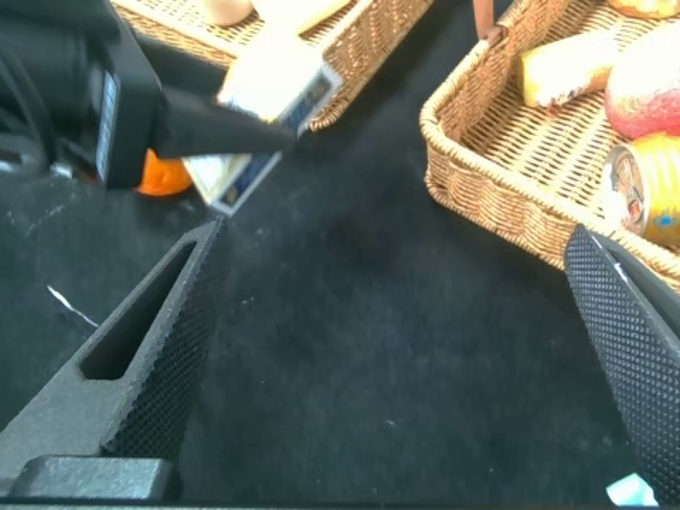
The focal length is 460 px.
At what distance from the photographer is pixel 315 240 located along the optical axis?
0.34 meters

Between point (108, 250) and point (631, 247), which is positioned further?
point (108, 250)

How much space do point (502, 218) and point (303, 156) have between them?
167mm

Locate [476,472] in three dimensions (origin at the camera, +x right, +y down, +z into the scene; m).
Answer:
(0.077, 0.123, 0.254)

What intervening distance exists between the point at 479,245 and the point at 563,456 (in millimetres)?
137

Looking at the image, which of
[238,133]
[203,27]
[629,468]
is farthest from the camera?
[203,27]

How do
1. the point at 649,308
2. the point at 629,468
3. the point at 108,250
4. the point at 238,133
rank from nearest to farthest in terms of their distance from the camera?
the point at 649,308 < the point at 238,133 < the point at 629,468 < the point at 108,250

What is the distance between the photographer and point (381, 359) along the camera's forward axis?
0.29m

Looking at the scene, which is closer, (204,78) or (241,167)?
(241,167)

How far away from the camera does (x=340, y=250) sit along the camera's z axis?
0.33m

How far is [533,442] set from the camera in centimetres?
25.3

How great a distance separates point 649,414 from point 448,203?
255 millimetres

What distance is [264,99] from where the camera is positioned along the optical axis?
0.793 feet

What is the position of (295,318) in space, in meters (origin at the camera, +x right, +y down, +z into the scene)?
(-0.030, 0.043, 0.318)

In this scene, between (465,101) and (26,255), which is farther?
(26,255)

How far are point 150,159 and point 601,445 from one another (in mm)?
344

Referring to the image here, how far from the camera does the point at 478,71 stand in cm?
30.2

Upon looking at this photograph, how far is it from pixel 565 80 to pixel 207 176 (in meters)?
0.25

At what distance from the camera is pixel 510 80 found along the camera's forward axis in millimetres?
349

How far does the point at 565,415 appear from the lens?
0.26 metres

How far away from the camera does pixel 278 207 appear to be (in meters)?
0.36

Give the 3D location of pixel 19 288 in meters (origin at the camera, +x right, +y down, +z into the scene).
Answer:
(-0.256, 0.027, 0.379)

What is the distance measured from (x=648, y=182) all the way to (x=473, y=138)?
5.23 inches
